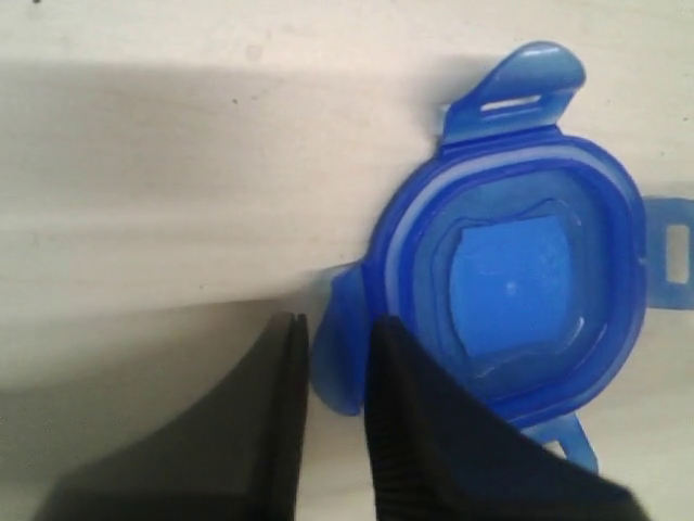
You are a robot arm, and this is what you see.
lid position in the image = (510, 294)
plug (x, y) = not visible
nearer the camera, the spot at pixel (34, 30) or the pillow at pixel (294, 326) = no pillow in this image
